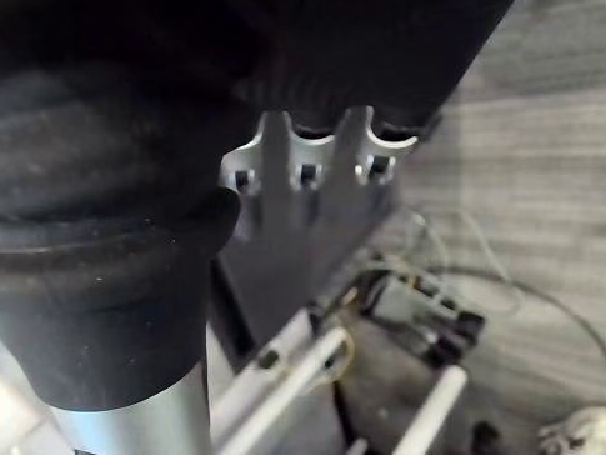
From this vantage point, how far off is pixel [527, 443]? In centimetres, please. The distance between the lens and pixel [527, 443] is 104.7 cm.
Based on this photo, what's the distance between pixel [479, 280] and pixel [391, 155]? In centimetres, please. distance from pixel [479, 280] to pixel [391, 155] is roughly 81.8 cm
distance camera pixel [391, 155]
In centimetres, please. The camera is separated from pixel [391, 155] by 14.7 cm.
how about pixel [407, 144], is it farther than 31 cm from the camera No
